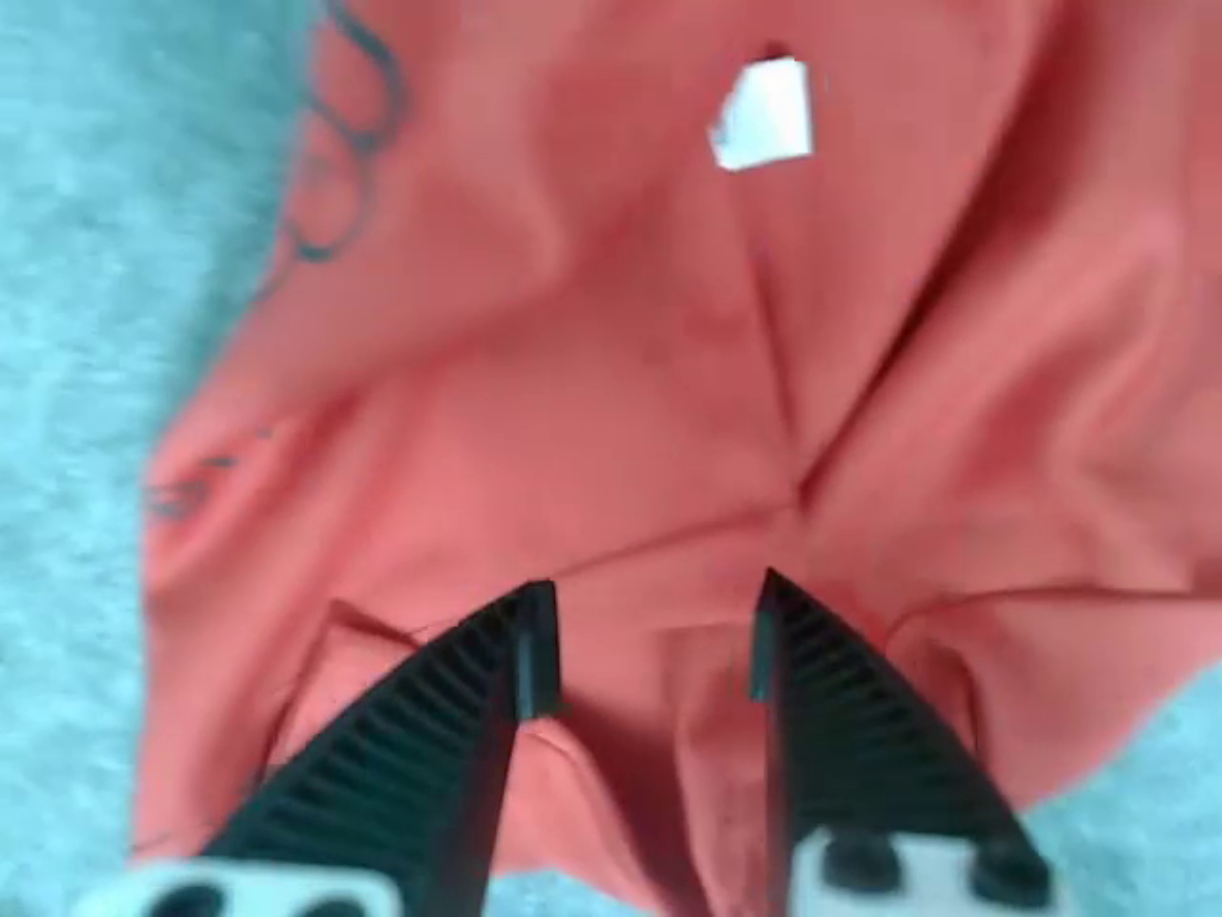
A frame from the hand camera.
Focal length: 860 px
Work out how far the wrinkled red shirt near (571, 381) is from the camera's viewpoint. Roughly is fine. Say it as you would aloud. Sixteen centimetres
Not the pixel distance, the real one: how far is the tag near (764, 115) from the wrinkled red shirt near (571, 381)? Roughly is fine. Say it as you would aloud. Six centimetres
